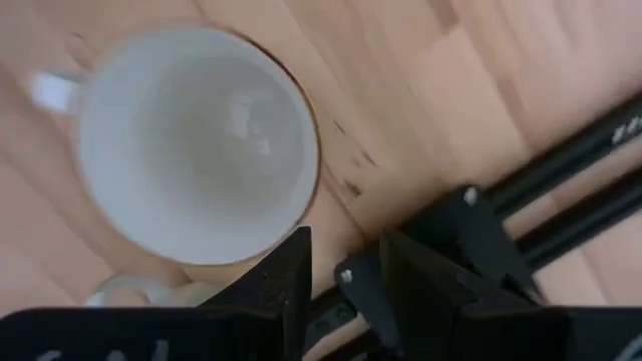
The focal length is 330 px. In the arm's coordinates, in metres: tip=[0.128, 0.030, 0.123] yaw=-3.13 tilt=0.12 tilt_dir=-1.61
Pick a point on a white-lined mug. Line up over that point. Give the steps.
White-lined mug: pixel (197, 138)
Where the gripper would land: (332, 162)
Error right in the picture ~ -0.099 m
Error up in the picture ~ 0.018 m
Picture right, in the arm's axes = (cos(yaw), sin(yaw)) = (cos(-3.13), sin(-3.13)) = (-1.000, -0.012)
Picture up, in the arm's axes = (-sin(yaw), cos(yaw)) = (0.012, -1.000)
Move = error right * picture right + error up * picture up = -0.099 * (-1.000, -0.012) + 0.018 * (0.012, -1.000) = (0.099, -0.017) m
New position = tip + move = (0.128, 0.030) + (0.099, -0.017) = (0.227, 0.013) m
Length of the move = sqrt(0.099**2 + (-0.017)**2) = 0.100 m
Lined up before the move (within 0.02 m)? 0.100 >= 0.02, so no
